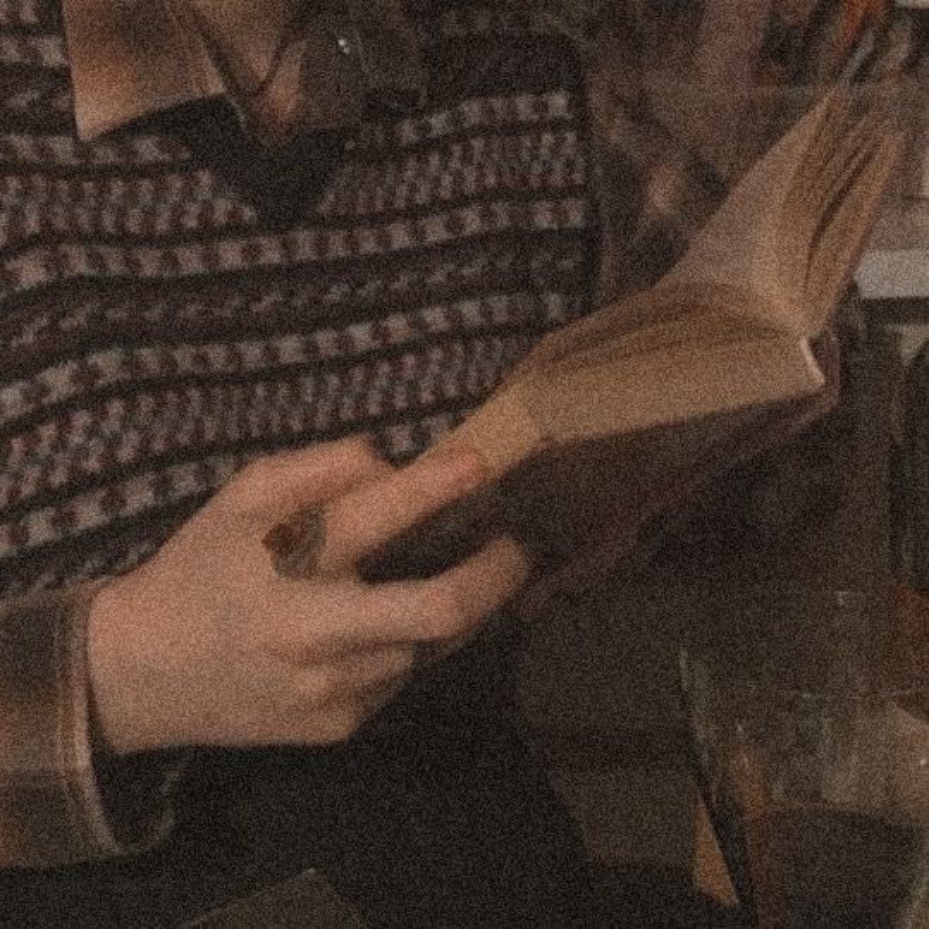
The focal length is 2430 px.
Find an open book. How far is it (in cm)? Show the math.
Pixel: (676, 355)
Edges: (372, 577), (898, 143)
Size in pixels = √((898 - 372)² + (577 - 143)²) = 682 px
Real size ≈ 22.0 cm
Depth = focal length × real size / size in pixels = 2430 × 22.0 / 682 = 78.4 cm
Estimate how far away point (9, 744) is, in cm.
88.2
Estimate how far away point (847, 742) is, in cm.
101.2
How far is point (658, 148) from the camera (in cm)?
113.5
